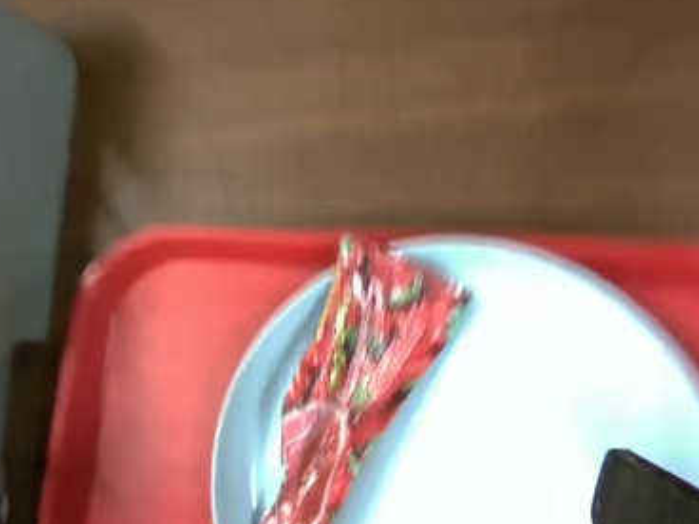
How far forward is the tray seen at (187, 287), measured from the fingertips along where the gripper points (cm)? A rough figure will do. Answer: Around 18 cm to go.
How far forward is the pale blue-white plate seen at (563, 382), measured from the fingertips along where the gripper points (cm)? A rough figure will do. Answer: Around 12 cm to go.
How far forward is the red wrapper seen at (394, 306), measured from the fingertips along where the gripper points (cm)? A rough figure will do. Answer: Around 14 cm to go.
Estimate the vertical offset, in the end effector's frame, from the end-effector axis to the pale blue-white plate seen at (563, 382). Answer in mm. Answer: It's 71 mm down.
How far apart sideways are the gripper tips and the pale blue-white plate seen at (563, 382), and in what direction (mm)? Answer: Should be 100 mm to the right.
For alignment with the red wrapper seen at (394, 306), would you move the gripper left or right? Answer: My answer: right.
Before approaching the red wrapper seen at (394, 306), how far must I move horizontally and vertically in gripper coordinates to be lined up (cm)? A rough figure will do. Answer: It's 4 cm to the right and 5 cm down.
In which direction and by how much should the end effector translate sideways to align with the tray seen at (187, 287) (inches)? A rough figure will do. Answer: It comes to 2 in to the left.
